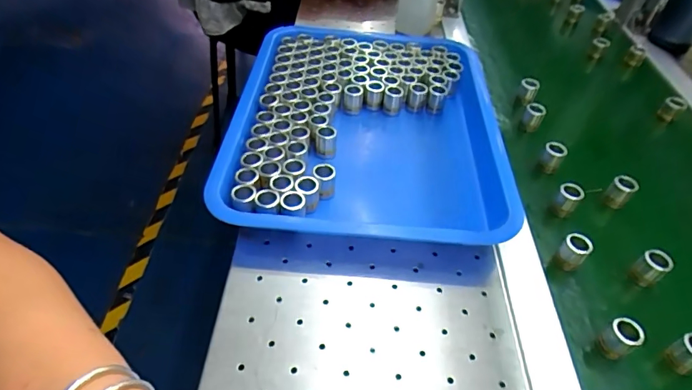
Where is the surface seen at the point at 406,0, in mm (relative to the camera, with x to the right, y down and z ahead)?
(92, -296, 675)

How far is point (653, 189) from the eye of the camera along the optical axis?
0.579 metres

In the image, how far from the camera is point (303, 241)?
41.8 cm

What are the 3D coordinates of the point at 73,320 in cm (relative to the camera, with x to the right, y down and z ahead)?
(-16.3, 7.5, 26.5)

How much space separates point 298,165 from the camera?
1.445 ft

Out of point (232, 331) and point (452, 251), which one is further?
point (452, 251)

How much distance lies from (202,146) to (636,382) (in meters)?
1.284

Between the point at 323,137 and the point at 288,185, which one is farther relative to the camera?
the point at 323,137

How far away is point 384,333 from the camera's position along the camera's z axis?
1.171ft

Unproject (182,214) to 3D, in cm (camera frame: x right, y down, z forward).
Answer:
(-46.6, 5.4, 126.4)

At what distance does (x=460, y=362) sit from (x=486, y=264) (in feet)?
0.340

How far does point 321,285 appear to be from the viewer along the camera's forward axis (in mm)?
385

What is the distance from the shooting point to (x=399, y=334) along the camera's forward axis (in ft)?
1.174

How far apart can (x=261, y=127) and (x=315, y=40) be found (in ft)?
0.650

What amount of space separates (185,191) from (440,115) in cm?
96.7

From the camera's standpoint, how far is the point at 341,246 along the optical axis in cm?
41.9

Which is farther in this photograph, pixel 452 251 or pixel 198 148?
pixel 198 148

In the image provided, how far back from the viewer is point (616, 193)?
0.476 metres

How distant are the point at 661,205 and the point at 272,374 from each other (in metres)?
0.528

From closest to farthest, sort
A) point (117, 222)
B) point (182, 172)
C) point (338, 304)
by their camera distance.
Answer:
point (338, 304) → point (117, 222) → point (182, 172)

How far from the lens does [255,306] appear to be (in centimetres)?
36.8

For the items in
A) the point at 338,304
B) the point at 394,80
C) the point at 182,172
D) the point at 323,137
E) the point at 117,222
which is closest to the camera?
the point at 338,304

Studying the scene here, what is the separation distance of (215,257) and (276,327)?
0.815 m
